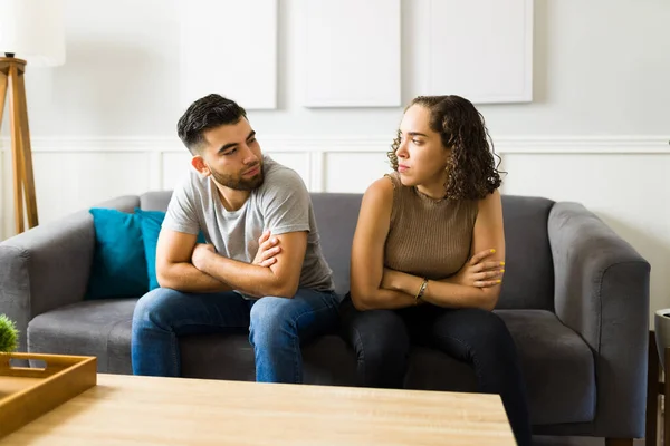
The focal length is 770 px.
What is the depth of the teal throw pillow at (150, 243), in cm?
271.5
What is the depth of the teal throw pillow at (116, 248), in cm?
270.3
